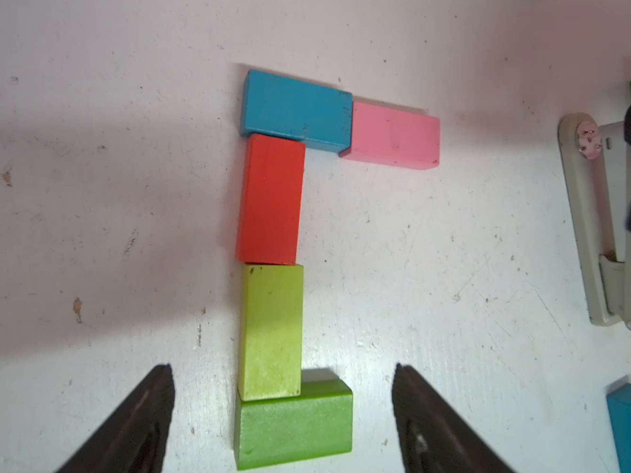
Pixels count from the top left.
The blue corner block @ (297, 109) sideways from the fingers: how far, in centimeters?
=> 0.9 centimetres right
Which direction, left or right, aligns the end effector with the pink block @ (390, 138)?
A) right B) left
=> A)
nearest to the jaws — the dark green block @ (294, 426) or the lime block @ (270, 330)?
A) the lime block B) the dark green block
=> A)
Tell me the along-axis distance from the gripper's tips to the red block @ (270, 200).
A) 28.2 centimetres B) 7.7 centimetres C) 14.8 centimetres D) 4.1 centimetres
=> B)
The red block @ (270, 200), left or right of the fingertips, and how much, in centimeters?
=> 0.5 centimetres left
vertical distance from gripper axis to the red block @ (270, 200) (end-effector frame)?
A) 2.0 centimetres down B) 2.0 centimetres up
=> B)
In image space from the wrist cam, does the gripper go up or down toward the pink block @ (390, 138)?
A) down B) up
=> B)
If the end effector travels 25 centimetres straight along where it's pointed, does it stop short of the blue corner block @ (297, 109)?
A) No B) Yes
=> A)
